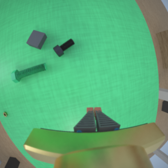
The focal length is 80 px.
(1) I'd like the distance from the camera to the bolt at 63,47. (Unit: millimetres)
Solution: 157
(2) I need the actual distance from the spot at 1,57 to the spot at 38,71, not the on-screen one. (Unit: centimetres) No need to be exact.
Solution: 13
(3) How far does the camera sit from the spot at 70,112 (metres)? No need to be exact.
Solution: 0.19
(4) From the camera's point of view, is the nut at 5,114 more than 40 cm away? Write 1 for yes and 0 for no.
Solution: 0
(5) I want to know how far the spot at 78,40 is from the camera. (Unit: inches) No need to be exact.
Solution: 7
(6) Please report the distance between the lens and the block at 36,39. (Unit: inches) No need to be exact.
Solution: 5
